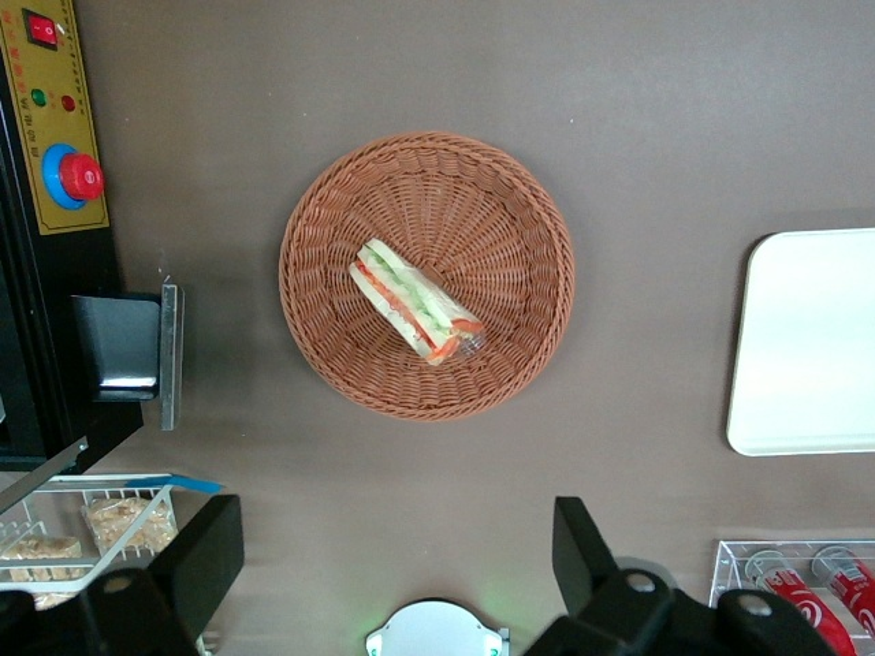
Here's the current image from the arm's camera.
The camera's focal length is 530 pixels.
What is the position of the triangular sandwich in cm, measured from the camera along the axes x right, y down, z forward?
(-2.5, -3.0, 48.9)
